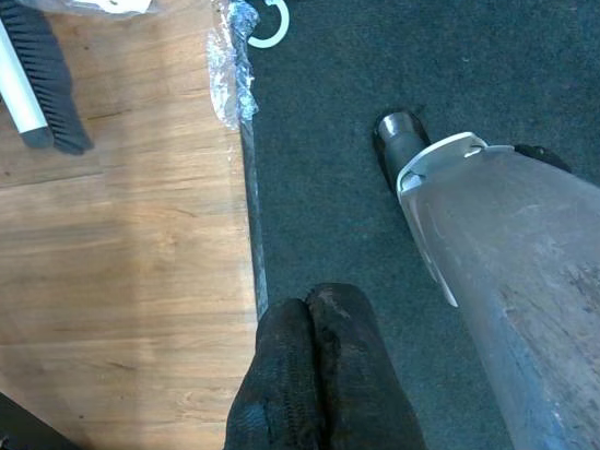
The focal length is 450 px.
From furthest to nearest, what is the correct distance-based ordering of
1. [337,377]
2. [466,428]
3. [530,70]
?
[466,428] > [530,70] > [337,377]

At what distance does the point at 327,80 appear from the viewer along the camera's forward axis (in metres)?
0.60

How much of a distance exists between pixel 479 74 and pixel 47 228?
0.70 metres

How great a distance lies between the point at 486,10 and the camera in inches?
22.31

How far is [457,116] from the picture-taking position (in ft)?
1.98

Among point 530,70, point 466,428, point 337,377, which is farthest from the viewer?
point 466,428

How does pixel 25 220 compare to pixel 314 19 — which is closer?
pixel 314 19

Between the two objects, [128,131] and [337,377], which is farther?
[128,131]

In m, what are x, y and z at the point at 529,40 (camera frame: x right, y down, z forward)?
(0.292, -0.235, 0.571)

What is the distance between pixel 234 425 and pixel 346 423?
1.6 cm

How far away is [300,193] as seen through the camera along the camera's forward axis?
2.132 feet

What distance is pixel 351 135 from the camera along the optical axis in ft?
2.03

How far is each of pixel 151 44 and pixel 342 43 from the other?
267 mm

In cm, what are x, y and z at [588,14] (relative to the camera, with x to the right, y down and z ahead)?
(35.5, -25.9, 55.7)

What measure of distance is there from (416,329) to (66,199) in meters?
0.59

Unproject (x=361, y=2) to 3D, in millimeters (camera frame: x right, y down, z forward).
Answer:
(80, -290, 577)

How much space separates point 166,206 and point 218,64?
0.22 m

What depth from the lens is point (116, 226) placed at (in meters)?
0.69

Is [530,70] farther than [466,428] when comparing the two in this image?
No

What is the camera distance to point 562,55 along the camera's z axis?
57.1 centimetres

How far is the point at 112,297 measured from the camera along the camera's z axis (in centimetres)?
72.9

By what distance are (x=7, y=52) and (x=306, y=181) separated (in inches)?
16.68

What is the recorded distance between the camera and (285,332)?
77mm
